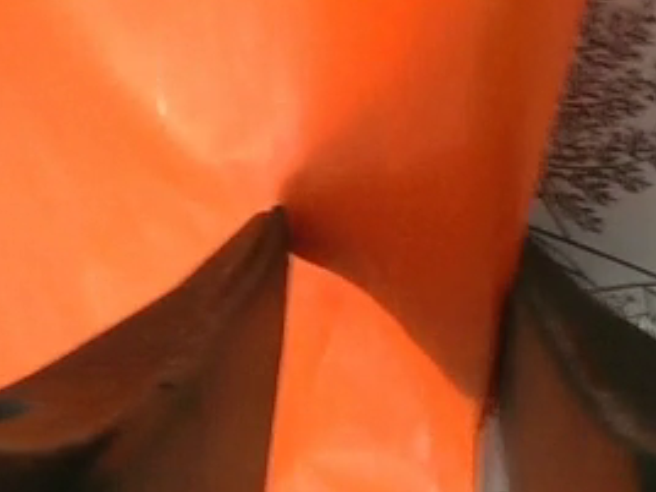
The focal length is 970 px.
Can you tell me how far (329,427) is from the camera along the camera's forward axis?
0.590 feet

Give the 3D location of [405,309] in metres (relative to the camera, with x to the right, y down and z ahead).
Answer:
(0.012, 0.010, 0.152)

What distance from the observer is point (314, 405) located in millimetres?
179

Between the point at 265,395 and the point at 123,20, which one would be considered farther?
the point at 123,20

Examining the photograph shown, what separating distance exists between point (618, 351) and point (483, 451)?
0.08 meters

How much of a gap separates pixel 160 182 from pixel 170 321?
7.5 cm

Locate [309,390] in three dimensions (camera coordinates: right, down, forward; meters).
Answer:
(-0.003, 0.025, 0.177)

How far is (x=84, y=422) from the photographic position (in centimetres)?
7.4

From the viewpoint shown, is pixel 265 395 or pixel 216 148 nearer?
pixel 265 395

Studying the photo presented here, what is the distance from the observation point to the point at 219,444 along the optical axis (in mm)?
97

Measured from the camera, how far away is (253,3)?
138 millimetres

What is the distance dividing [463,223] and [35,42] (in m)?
0.09

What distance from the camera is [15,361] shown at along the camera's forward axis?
0.811ft

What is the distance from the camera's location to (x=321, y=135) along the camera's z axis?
14.3cm

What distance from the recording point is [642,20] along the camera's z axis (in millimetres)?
115

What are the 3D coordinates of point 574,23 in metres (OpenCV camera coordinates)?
(0.031, -0.028, 0.118)

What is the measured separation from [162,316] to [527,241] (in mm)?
54

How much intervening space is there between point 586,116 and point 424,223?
2.8cm

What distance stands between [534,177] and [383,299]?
34 mm

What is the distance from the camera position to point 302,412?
0.18 m
